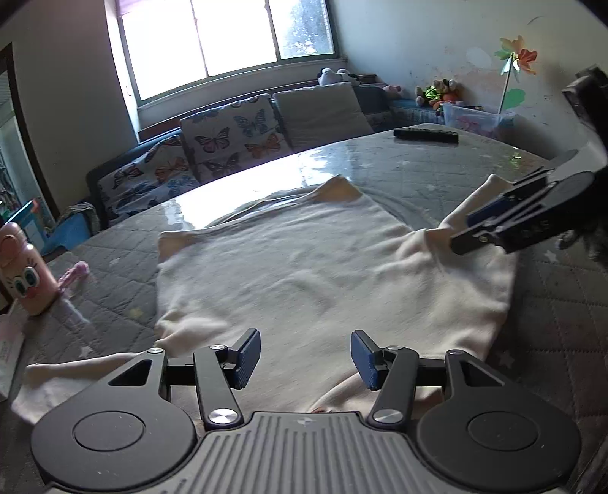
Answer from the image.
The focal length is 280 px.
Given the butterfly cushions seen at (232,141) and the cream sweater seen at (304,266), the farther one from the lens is the butterfly cushions.
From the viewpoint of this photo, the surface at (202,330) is 22.6 centimetres away.
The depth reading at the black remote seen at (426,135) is 58.5 centimetres.
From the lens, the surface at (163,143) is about 146.4 centimetres away.
